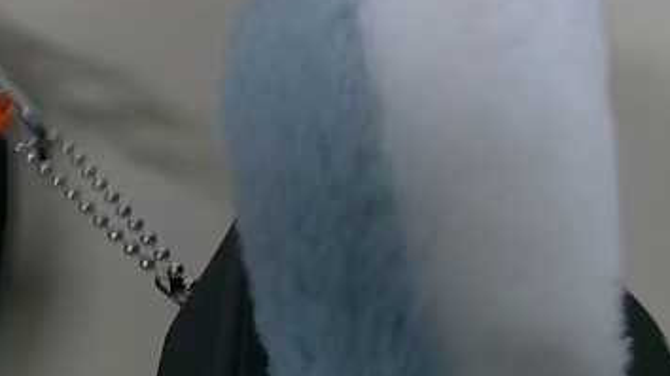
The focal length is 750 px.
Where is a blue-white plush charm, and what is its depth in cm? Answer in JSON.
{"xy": [421, 205], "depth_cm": 5.8}
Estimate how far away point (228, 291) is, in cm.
7.4
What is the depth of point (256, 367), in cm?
6.8
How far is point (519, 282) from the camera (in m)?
0.06
